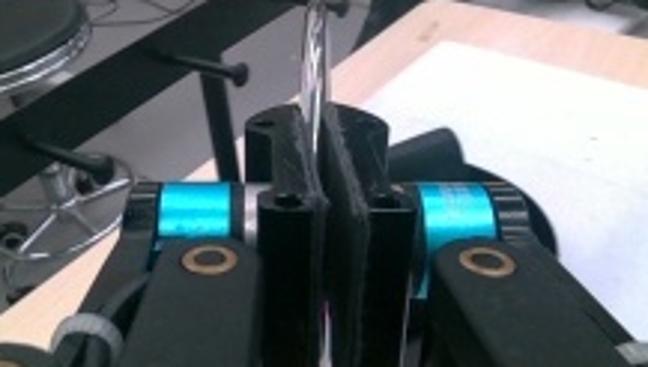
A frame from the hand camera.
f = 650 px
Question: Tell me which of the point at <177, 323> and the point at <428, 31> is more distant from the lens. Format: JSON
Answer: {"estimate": "point at <428, 31>"}

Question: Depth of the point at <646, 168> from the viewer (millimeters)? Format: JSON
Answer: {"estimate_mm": 458}

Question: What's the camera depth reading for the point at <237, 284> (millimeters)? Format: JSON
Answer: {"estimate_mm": 70}

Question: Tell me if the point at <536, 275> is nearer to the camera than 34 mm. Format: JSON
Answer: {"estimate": false}

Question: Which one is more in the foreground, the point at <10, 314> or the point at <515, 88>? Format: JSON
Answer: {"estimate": "point at <10, 314>"}

